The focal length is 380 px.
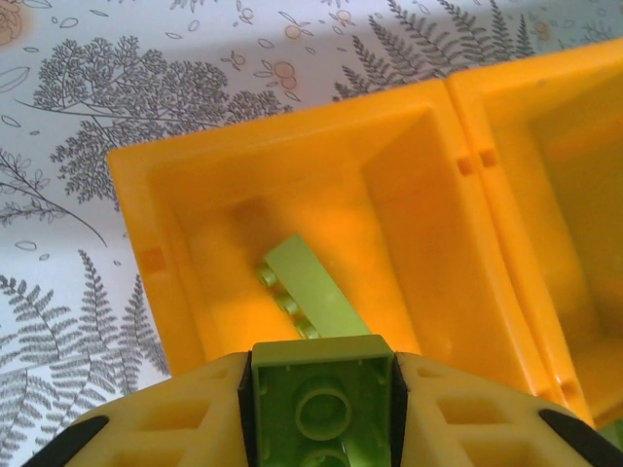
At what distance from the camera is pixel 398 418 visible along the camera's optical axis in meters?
0.08

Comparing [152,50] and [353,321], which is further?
[152,50]

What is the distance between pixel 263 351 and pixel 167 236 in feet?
0.17

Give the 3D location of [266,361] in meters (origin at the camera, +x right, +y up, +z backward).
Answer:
(-0.010, -0.026, -0.078)

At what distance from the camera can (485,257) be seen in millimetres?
136

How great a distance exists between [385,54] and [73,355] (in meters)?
0.23

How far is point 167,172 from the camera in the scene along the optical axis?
0.395 feet

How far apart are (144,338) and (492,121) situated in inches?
8.50

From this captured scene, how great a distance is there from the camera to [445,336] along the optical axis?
0.579 ft

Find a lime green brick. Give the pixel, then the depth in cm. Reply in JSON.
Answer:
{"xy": [323, 409], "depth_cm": 8.3}

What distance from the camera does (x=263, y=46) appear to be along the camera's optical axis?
8.27 inches

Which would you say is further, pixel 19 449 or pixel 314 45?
pixel 314 45

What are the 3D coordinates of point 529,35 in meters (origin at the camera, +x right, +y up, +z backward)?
(0.144, 0.134, -0.253)

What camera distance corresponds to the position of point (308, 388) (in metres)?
0.08

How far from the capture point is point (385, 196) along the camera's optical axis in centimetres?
19.1

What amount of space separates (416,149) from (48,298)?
0.18m

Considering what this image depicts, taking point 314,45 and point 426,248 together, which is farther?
point 314,45

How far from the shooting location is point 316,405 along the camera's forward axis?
0.08m
